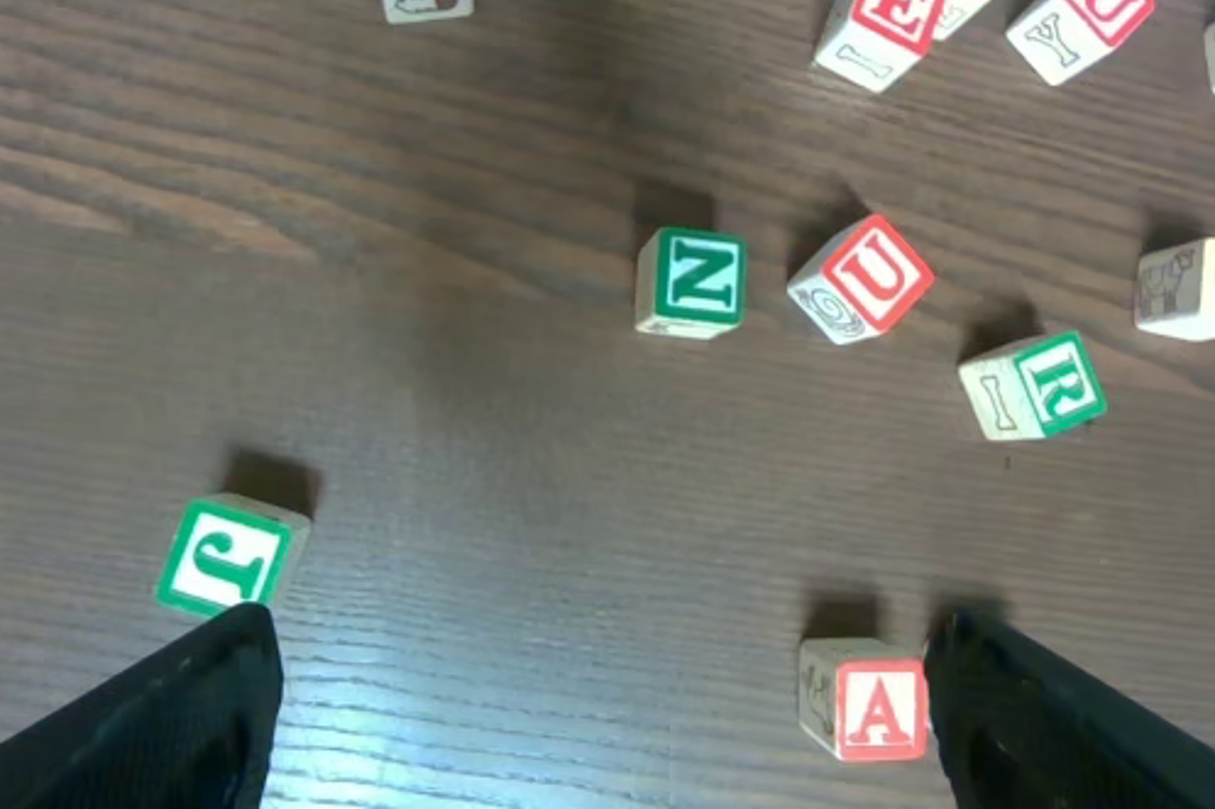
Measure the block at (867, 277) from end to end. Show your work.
Actual span ≈ 3.9 cm
Endpoints: (818, 323), (906, 242)
Span in the image = sqrt((906 - 818)^2 + (323 - 242)^2) = 120 px
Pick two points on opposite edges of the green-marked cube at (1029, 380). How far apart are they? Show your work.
Actual span ≈ 3.4 cm
Endpoints: (1015, 343), (1052, 436)
Span in the image = sqrt((1052 - 1015)^2 + (436 - 343)^2) = 100 px
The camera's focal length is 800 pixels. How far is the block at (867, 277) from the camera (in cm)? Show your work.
Depth = focal length * actual span / span in the image = 800 * 3.9 / 120 = 26.0 cm
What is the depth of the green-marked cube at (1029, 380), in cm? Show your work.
Depth = focal length * actual span / span in the image = 800 * 3.4 / 100 = 27.2 cm
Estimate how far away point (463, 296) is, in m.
0.268
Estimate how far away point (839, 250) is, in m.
0.259
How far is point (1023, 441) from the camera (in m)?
0.297
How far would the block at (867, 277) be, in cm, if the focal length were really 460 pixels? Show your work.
Depth = focal length * actual span / span in the image = 460 * 3.9 / 120 = 14.9 cm
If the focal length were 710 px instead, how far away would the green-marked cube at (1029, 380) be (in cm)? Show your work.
Depth = focal length * actual span / span in the image = 710 * 3.4 / 100 = 24.1 cm
